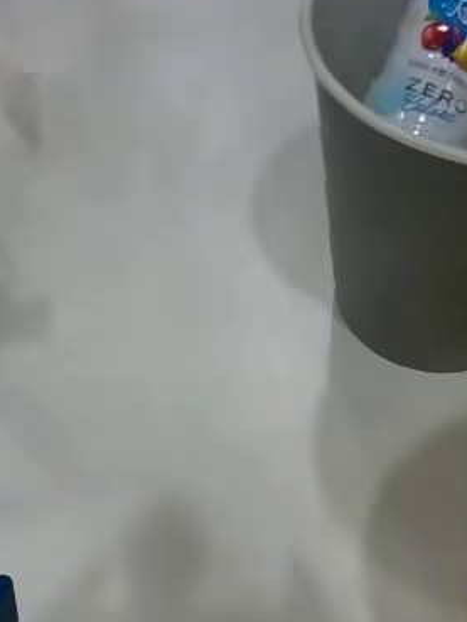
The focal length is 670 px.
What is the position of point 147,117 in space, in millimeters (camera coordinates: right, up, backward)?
(-80, 179, -651)

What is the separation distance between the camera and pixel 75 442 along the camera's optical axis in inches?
18.50

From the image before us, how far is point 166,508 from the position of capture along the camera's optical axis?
0.439 meters

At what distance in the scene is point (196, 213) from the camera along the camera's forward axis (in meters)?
0.582

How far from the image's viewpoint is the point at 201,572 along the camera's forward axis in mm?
414

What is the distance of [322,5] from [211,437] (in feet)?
0.902

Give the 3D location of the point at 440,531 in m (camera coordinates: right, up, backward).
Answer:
(0.137, -0.145, -0.417)

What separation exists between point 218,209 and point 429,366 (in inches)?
8.91

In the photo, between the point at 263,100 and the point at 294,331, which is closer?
the point at 294,331

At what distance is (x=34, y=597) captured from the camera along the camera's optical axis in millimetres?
409

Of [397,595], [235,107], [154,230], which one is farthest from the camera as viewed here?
[235,107]

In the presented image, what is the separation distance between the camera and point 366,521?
42.5 cm

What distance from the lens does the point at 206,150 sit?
2.041ft

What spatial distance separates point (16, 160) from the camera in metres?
0.627

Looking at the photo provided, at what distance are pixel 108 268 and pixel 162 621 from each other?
0.927ft

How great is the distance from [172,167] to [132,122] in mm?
72

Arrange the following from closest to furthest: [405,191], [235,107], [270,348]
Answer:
[405,191] → [270,348] → [235,107]

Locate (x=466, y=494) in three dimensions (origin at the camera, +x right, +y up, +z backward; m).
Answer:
(0.157, -0.123, -0.429)

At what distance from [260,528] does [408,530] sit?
0.098 m

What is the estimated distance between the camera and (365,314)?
1.515 feet

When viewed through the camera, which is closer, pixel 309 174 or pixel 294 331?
pixel 294 331

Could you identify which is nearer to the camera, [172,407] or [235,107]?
[172,407]

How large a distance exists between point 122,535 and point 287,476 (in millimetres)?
118
